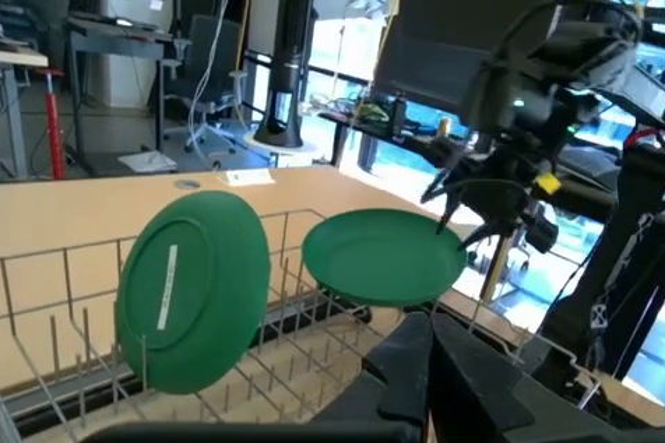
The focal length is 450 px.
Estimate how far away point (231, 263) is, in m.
0.510
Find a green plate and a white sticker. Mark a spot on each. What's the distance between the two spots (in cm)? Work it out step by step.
Green plate: at (192, 298), depth ≈ 52.0 cm
White sticker: at (173, 249), depth ≈ 55.7 cm
Offset in the image plane ≈ 6.8 cm
Depth offset = 55.7 − 52.0 = 3.7 cm
Distance = √(offset in the image plane² + depth offset²) = √(6.8² + 3.7²) = 7.7 cm
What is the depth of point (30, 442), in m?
0.483
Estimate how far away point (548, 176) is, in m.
0.481
